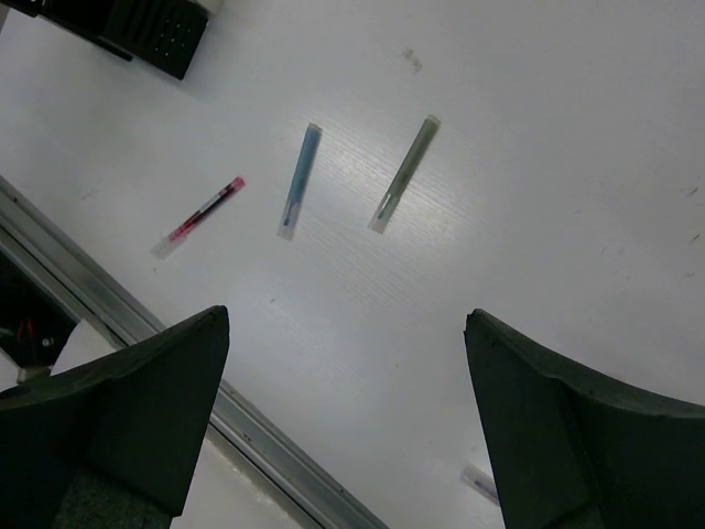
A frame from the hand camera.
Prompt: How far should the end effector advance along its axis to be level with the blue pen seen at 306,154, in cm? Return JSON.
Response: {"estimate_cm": 28.1}

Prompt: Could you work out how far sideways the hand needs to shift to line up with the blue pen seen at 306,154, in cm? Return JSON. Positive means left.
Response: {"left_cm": 5.2}

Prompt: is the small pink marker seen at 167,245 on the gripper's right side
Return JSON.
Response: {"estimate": false}

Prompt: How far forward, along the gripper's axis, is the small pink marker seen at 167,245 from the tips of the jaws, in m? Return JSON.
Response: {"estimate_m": 0.254}

